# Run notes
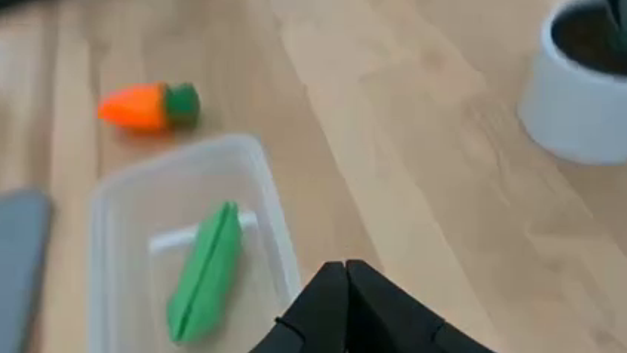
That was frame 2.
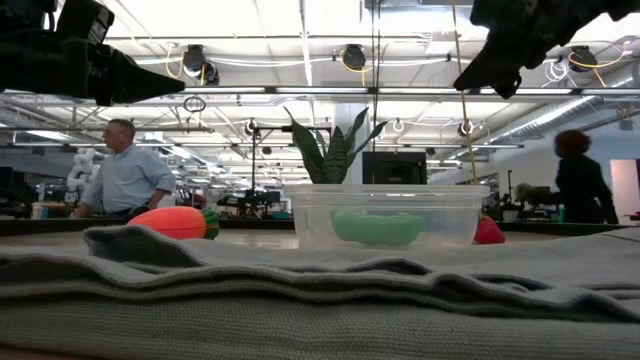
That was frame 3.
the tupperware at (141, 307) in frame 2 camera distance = 12 in
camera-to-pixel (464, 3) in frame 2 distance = 17 in
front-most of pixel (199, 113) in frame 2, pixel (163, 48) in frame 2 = pixel (199, 113) in frame 2
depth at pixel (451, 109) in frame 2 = 15 in
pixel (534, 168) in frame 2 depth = 13 in
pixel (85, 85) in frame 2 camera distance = 18 in
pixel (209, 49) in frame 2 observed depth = 18 in
